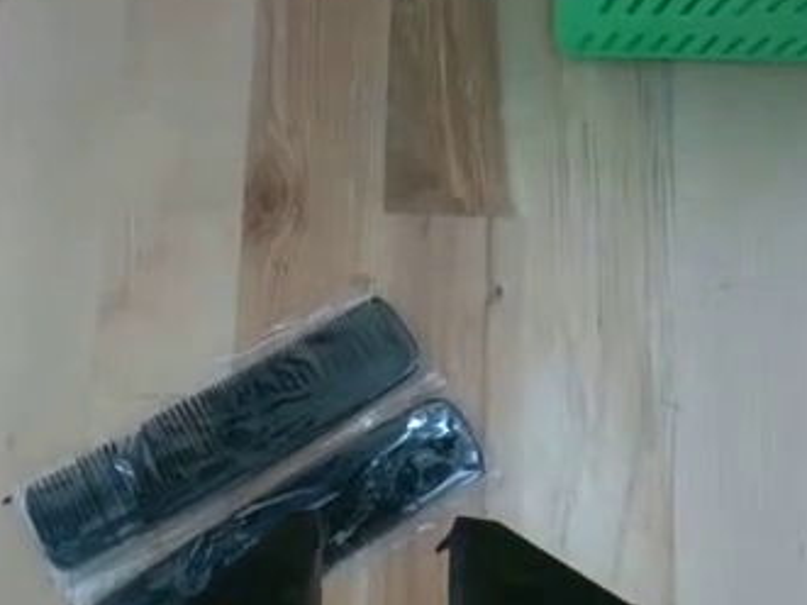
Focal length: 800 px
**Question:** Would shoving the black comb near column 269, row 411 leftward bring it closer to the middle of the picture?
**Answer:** no

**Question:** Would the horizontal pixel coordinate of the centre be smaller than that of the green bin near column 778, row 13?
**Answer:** yes

